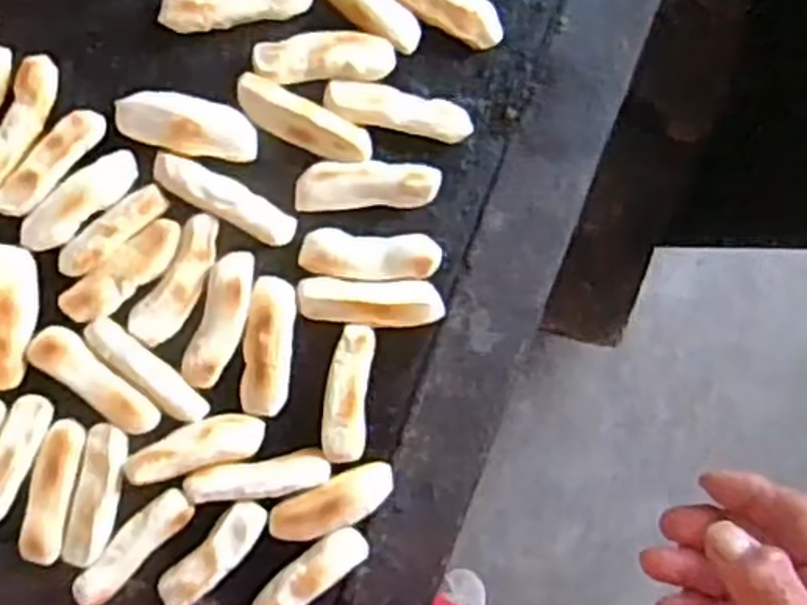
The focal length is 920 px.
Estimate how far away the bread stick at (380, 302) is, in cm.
46.5
